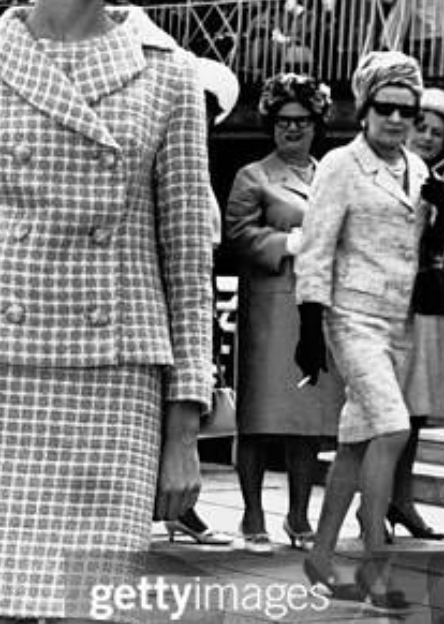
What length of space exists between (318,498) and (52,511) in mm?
7625

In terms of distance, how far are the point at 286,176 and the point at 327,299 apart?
1.61 m

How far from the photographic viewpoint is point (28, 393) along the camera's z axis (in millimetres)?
3609

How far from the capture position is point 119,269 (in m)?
3.63

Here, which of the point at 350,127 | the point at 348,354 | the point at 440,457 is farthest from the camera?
the point at 350,127

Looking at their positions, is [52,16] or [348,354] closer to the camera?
[52,16]

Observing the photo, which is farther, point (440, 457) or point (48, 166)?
point (440, 457)

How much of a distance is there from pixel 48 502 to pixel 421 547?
19.5 feet

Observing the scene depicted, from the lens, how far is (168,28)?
20.8 m

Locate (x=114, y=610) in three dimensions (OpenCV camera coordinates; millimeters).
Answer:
(-171, 477, 3547)

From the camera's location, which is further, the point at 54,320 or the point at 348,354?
the point at 348,354

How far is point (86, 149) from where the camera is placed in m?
3.61

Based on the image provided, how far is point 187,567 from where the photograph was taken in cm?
866

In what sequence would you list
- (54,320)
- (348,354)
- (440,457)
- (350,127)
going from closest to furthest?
(54,320) → (348,354) → (440,457) → (350,127)

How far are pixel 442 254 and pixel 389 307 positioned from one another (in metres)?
1.15

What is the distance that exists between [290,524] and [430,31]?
30.4 ft

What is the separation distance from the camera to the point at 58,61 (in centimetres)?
366

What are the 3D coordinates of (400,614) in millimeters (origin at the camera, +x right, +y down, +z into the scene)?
(611, 1038, 7640)

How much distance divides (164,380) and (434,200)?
4954 millimetres

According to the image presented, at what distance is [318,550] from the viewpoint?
787 centimetres

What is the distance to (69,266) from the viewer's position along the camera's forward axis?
3606 millimetres

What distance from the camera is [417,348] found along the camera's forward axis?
9.46m

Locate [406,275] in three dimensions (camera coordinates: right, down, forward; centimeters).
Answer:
(65, -13, 795)
